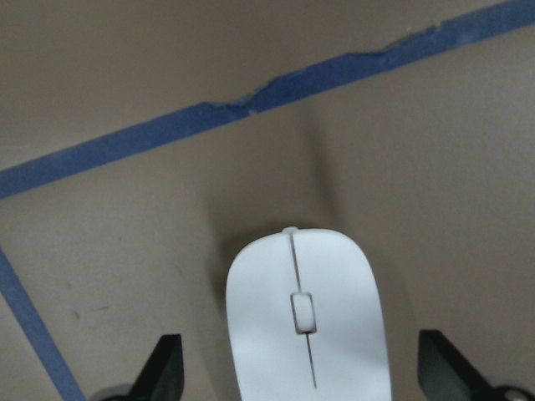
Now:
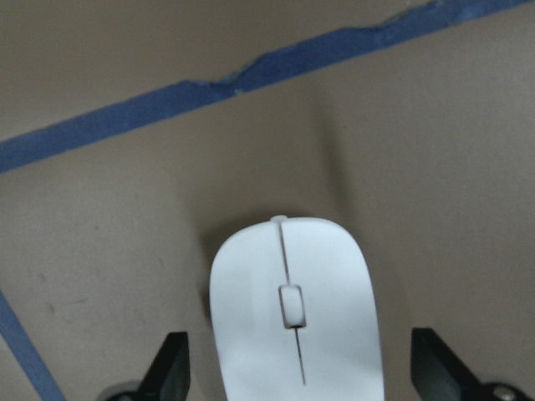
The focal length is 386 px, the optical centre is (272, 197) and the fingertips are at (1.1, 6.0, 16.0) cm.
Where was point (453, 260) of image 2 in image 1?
[456, 268]
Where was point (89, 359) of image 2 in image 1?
[111, 364]
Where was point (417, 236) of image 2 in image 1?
[421, 246]
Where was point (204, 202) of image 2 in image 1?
[220, 214]
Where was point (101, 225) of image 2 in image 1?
[124, 237]
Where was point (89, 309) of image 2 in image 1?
[111, 315]
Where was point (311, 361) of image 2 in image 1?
[322, 365]
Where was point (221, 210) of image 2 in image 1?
[236, 222]
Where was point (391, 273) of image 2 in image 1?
[397, 281]
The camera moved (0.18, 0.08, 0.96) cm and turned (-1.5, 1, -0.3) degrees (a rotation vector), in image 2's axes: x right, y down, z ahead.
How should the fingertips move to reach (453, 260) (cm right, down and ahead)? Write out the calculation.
Match in image 1: (456, 268)
Lens distortion: small
With the camera's turn undone = (456, 268) rotated by (1.5, -1, 0.3) degrees = (447, 258)
Disparity in x = 447 − 453 = -6 px, too small to triangulate
Depth ≈ 15.2 cm
Right of the camera = (x − centre x) × depth ÷ focal length = (453 − 272) × 15.2 ÷ 386 = 7.1 cm
Down from the camera = (y − centre y) × depth ÷ focal length = (260 − 197) × 15.2 ÷ 386 = 2.5 cm
Offset = (right, down, depth) − fingertips = (7.1, 2.5, 15.2) − (1.1, 6.0, 16.0) = (6.0, -3.5, -0.8) cm
Between the fingers? no
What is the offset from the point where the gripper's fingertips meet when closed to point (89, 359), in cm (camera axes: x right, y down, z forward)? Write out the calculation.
Match in image 1: (111, 364)
Lens distortion: small
With the camera's turn undone = (111, 364) rotated by (1.5, -1, 0.3) degrees = (104, 352)
Disparity in x = 104 − 89 = 15 px
Pixels from centre = 104 − 272 = -168 px
Depth = (focal length × move right − pixels from centre × move ahead) ÷ disparity = (386 × 0.18 − (-168) × 0.96) ÷ 15 = (69.48 − (-161.28)) ÷ 15 = 230.76 ÷ 15 = 15.4 cm
Right of the camera = (x − centre x) × depth ÷ focal length = (89 − 272) × 15.4 ÷ 386 = -7.3 cm
Down from the camera = (y − centre y) × depth ÷ focal length = (359 − 197) × 15.4 ÷ 386 = 6.5 cm
Offset = (right, down, depth) − fingertips = (-7.3, 6.5, 15.4) − (1.1, 6.0, 16.0) = (-8.4, 0.5, -0.6) cm
Between the fingers? no
